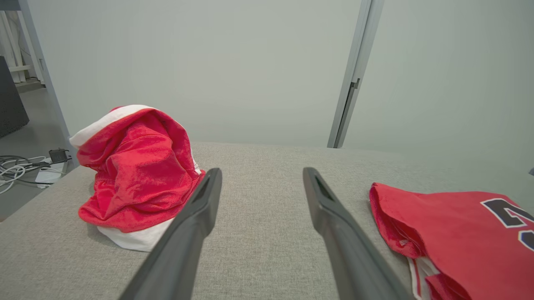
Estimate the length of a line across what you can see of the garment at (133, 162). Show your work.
True size ≈ 14.3 cm
Edge pixels: (90, 223), (167, 115)
Size in the image = √((167 - 90)² + (223 - 115)²) = 133 px
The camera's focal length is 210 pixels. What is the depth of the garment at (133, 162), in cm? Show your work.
Distance = focal length × true size / size in the image = 210 × 14.3 / 133 = 22.6 cm
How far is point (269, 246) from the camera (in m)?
0.227
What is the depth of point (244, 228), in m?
0.246
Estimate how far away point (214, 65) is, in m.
0.639
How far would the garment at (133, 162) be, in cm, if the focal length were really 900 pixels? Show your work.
Distance = focal length × true size / size in the image = 900 × 14.3 / 133 = 96.8 cm
